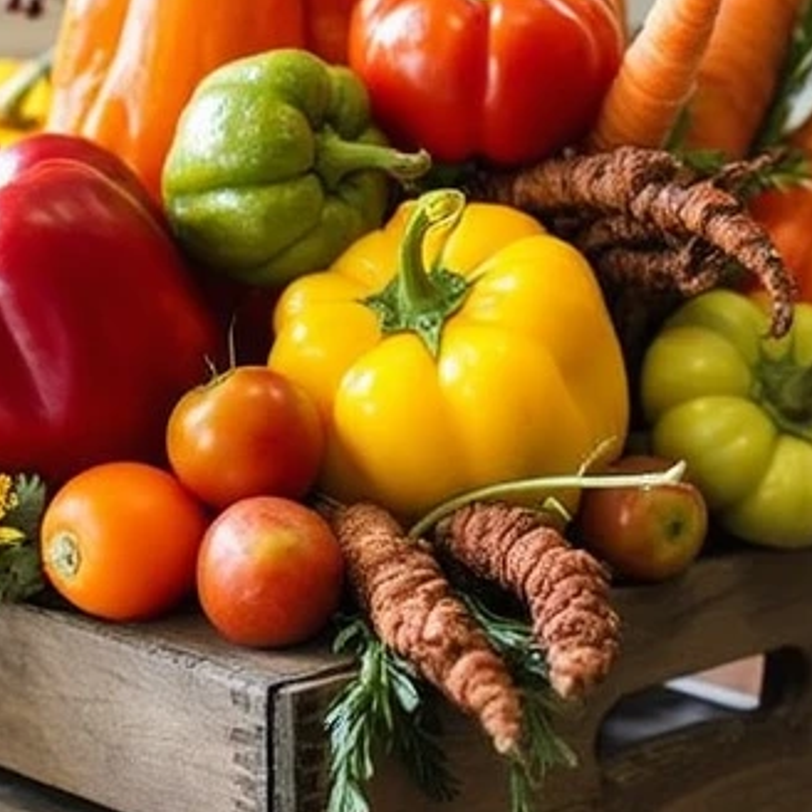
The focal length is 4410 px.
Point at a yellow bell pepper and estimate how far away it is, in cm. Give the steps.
Position in the image: (454, 357)
Edges: (273, 342), (625, 370)
Size in the image = √((625 − 273)² + (370 − 342)²) = 353 px
Real size ≈ 8.4 cm
Depth = focal length × real size / size in the image = 4410 × 8.4 / 353 = 104.9 cm
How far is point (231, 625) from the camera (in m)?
1.012
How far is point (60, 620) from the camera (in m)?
1.046
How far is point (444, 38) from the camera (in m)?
1.114
